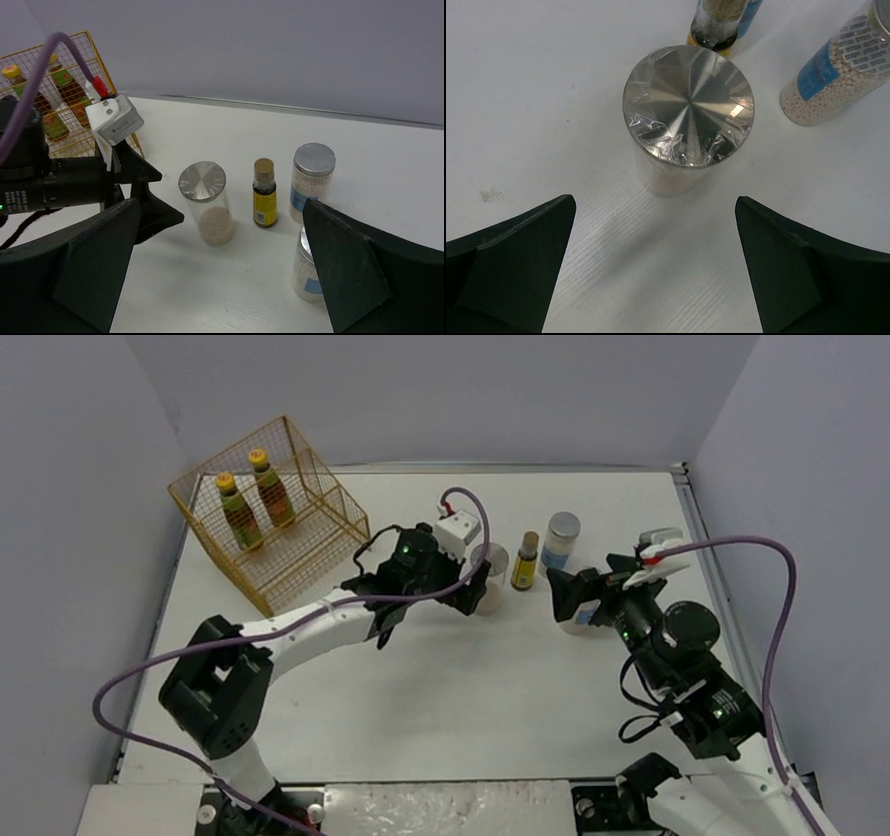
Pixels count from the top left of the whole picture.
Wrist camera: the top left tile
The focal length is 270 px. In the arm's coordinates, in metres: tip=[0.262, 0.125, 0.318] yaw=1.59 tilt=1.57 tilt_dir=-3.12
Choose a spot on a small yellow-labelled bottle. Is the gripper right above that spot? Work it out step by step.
Small yellow-labelled bottle: at (264, 197)
Spot straight below the gripper: (251, 326)
Error right in the image ≈ 0.036 m
Error up in the image ≈ 0.155 m
Image right, in the arm's axes = (cos(yaw), sin(yaw)) = (cos(1.59), sin(1.59)) = (-0.019, 1.000)
Image up, in the arm's axes = (-sin(yaw), cos(yaw)) = (-1.000, -0.019)
Move = error right · image right + error up · image up = 0.036 · (-0.019, 1.000) + 0.155 · (-1.000, -0.019) = (-0.156, 0.033) m
Target = tip + move = (0.262, 0.125) + (-0.156, 0.033) = (0.106, 0.158) m
Distance to move = √((-0.156)² + 0.033²) = 0.159 m
Lined up (within 0.02 m)? 0.159 ≥ 0.02, so no
